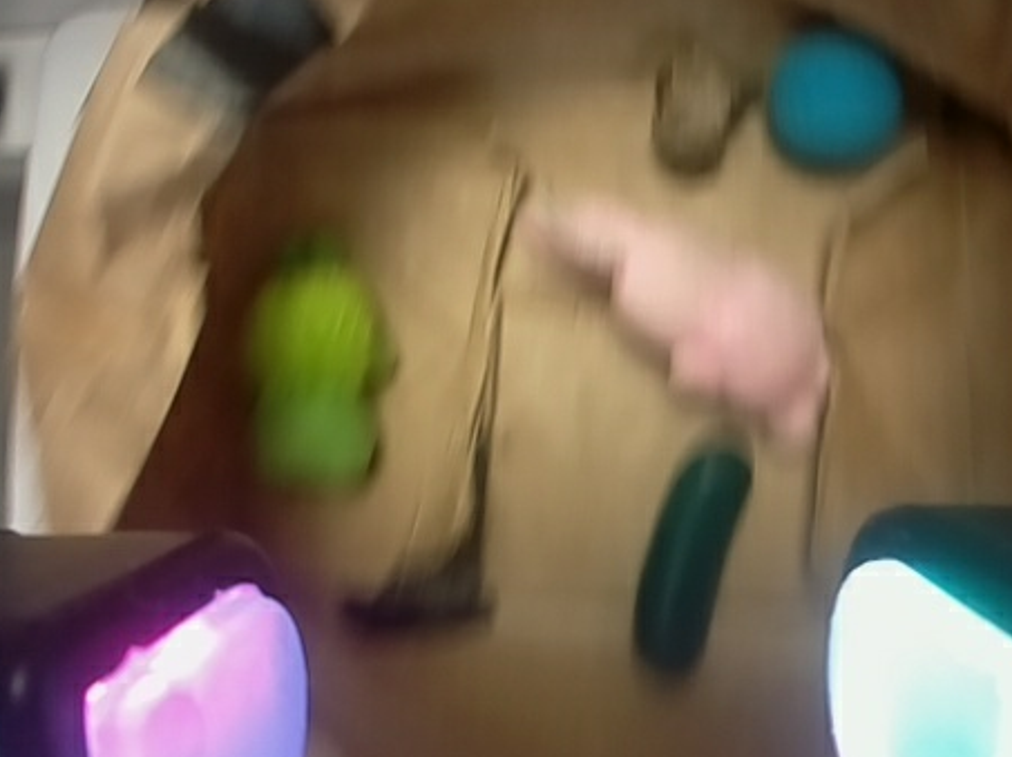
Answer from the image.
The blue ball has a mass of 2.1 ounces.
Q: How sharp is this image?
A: Blurry, with motion blur
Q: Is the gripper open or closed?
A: The gripper is open, with its two fingers wide apart.
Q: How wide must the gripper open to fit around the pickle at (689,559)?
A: It's about 2.4 centimetres across.
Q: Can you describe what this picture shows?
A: A gripper with two glowing fingertips is above a cardboard box holding a pink toy, a green object, a blue ball, a dark green cucumber-like object and a brownish round item.
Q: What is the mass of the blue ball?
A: The blue ball has a mass of 2.1 ounces.
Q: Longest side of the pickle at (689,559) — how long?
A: Somewhere around 7.1 centimetres.
